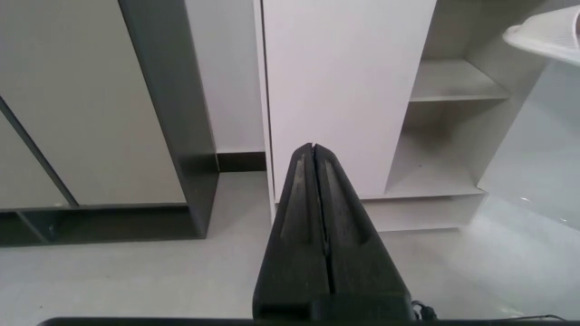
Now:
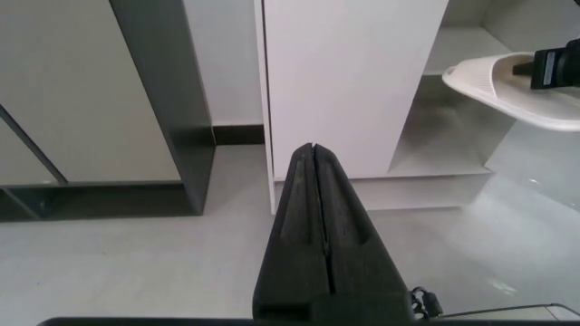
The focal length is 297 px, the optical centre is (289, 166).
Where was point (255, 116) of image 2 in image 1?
[256, 143]
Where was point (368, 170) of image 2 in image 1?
[365, 191]
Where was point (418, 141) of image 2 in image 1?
[412, 163]
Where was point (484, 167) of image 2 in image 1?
[477, 187]
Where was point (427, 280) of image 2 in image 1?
[429, 300]
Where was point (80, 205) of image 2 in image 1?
[87, 229]
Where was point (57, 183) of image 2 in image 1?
[68, 206]
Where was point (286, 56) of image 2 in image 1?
[285, 84]
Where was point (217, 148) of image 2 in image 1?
[221, 174]
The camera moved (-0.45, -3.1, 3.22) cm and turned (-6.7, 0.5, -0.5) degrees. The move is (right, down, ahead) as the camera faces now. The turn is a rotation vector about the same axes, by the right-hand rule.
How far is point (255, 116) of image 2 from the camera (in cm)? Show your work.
Same point in image 1: (256, 143)
Lens distortion: small
Without the rotation = (256, 143) rotated by (6.7, -0.5, 0.5) degrees = (253, 107)
Disparity in y = 107 - 116 = -9 px, too small to triangulate
Depth ≈ 90.2 cm
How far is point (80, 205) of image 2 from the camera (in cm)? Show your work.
Same point in image 1: (87, 229)
Lens distortion: small
Without the rotation = (87, 229) rotated by (6.7, -0.5, 0.5) degrees = (86, 192)
Disparity in y = 192 - 205 = -13 px
Pixels from centre = 192 - 166 = 26 px
Depth = (focal length × move down - pixels from centre × move ahead) / disparity = (297 × (-3.1) - 26 × 3.22) / (-13) = (-920.7 - 83.72) / (-13) = -1004.42 / (-13) = 77.3 cm
